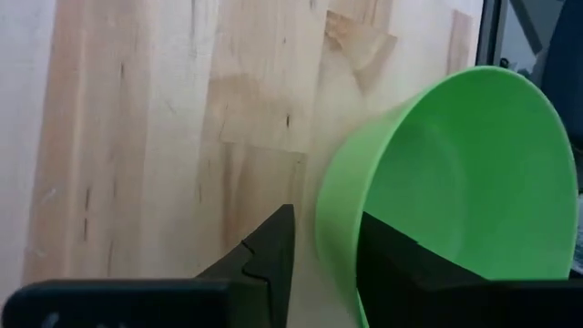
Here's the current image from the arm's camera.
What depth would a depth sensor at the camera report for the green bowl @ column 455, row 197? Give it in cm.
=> around 15.0 centimetres
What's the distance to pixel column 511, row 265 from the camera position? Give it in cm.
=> around 13.5 centimetres
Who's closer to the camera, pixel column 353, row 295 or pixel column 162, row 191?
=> pixel column 353, row 295
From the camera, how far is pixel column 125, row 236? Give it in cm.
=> around 10.8 centimetres
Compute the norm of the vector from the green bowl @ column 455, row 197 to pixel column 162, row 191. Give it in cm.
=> around 13.8 centimetres
